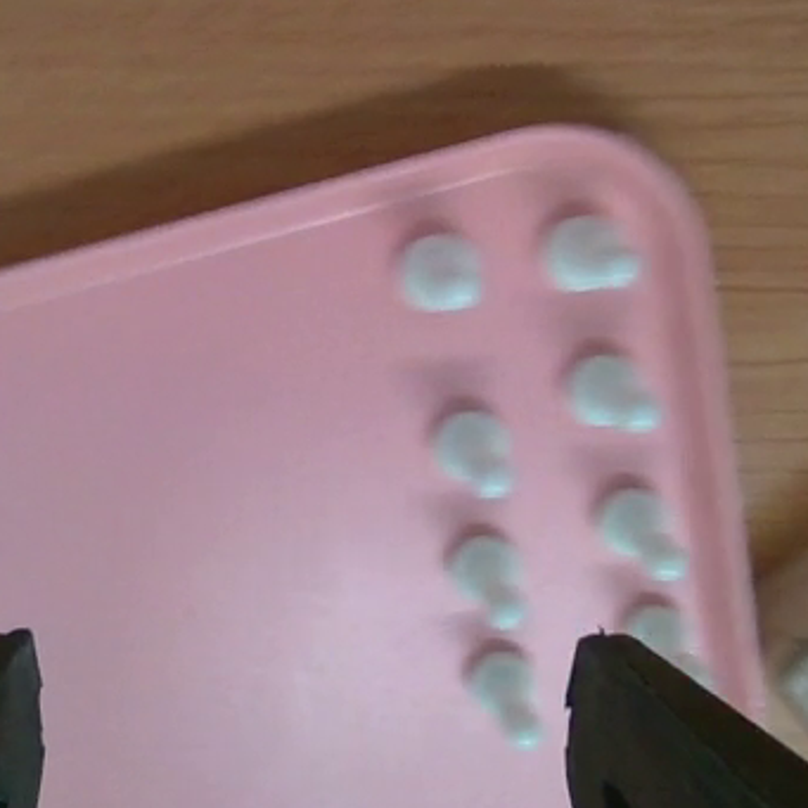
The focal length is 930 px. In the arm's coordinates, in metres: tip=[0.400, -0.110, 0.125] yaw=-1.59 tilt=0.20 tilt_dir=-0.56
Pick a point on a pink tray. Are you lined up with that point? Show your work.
Pink tray: pixel (145, 449)
Where the gripper would land: (255, 386)
Offset right in the picture ≈ -0.025 m
Offset up in the picture ≈ -0.013 m
Picture right, in the arm's axes = (cos(yaw), sin(yaw)) = (cos(-1.59), sin(-1.59)) = (-0.019, -1.000)
Picture up, in the arm's axes = (-sin(yaw), cos(yaw)) = (1.000, -0.019)
Move = offset right × picture right + offset up × picture up = -0.025 × (-0.019, -1.000) + (-0.013) × (1.000, -0.019) = (-0.013, 0.025) m
Goal = tip + move = (0.400, -0.110) + (-0.013, 0.025) = (0.387, -0.085) m
Length of the move = √((-0.013)² + 0.025²) = 0.028 m
Lined up (within 0.02 m)? 0.028 ≥ 0.02, so no
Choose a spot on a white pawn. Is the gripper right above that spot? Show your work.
White pawn: pixel (486, 565)
Where the gripper would land: (255, 386)
Offset right in the picture ≈ 0.052 m
Offset up in the picture ≈ -0.042 m
Picture right, in the arm's axes = (cos(yaw), sin(yaw)) = (cos(-1.59), sin(-1.59)) = (-0.019, -1.000)
Picture up, in the arm's axes = (-sin(yaw), cos(yaw)) = (1.000, -0.019)
Move = offset right × picture right + offset up × picture up = 0.052 × (-0.019, -1.000) + (-0.042) × (1.000, -0.019) = (-0.043, -0.051) m
Goal = tip + move = (0.400, -0.110) + (-0.043, -0.051) = (0.357, -0.161) m
Length of the move = √((-0.043)² + (-0.051)²) = 0.067 m
Lined up (within 0.02 m)? 0.067 ≥ 0.02, so no
